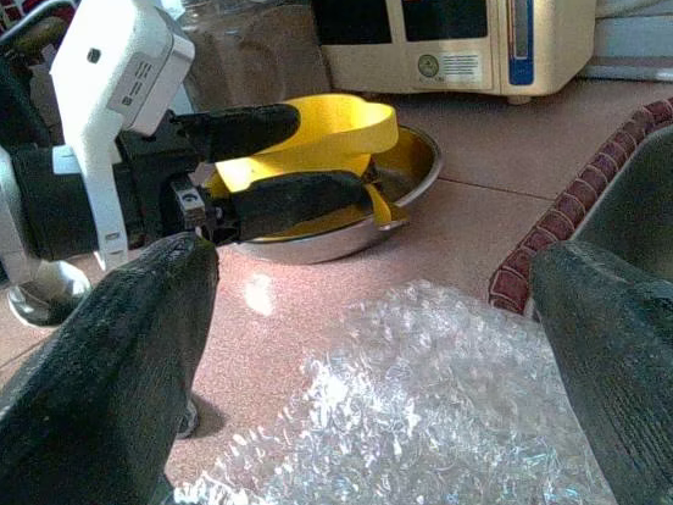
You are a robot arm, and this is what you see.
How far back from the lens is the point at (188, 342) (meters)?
0.085 m
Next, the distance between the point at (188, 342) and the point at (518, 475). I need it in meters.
0.095 m
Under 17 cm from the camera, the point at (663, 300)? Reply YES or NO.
YES
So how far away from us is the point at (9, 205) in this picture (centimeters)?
17.2 cm
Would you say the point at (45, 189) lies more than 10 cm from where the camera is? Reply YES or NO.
YES
